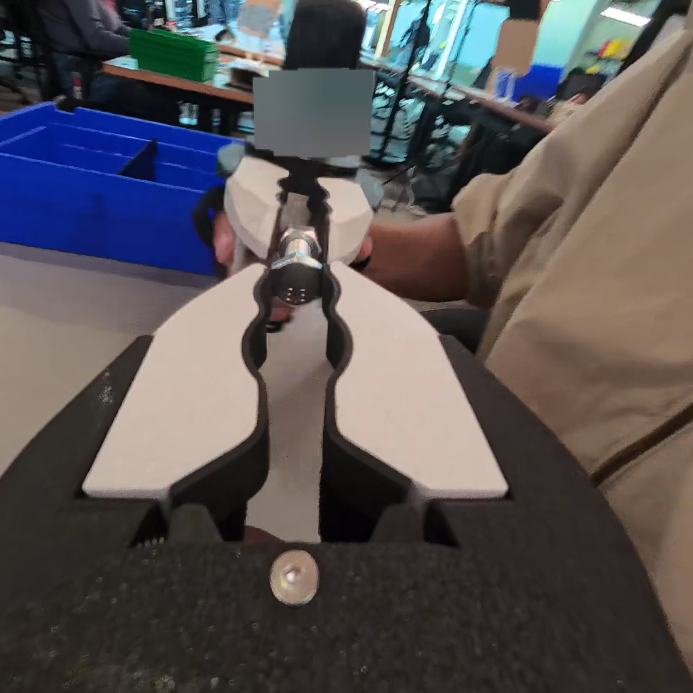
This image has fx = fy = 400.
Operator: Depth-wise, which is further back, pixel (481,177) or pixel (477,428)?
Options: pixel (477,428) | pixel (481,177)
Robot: pixel (481,177)
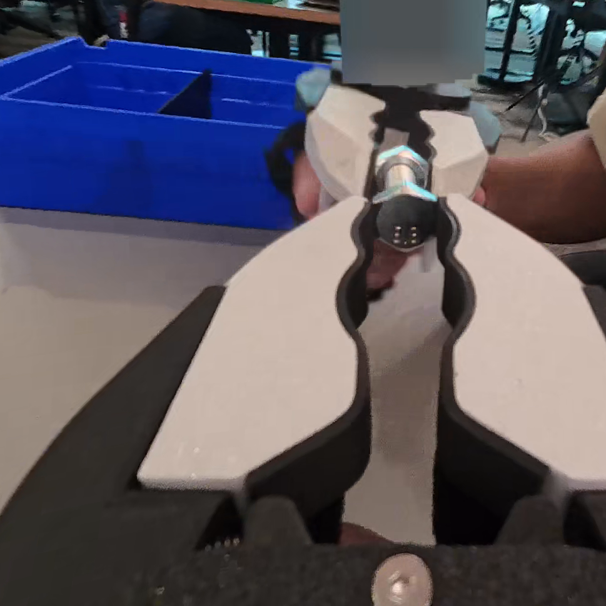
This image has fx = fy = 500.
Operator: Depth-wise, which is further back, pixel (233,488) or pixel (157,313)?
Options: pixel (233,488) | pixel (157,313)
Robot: pixel (157,313)
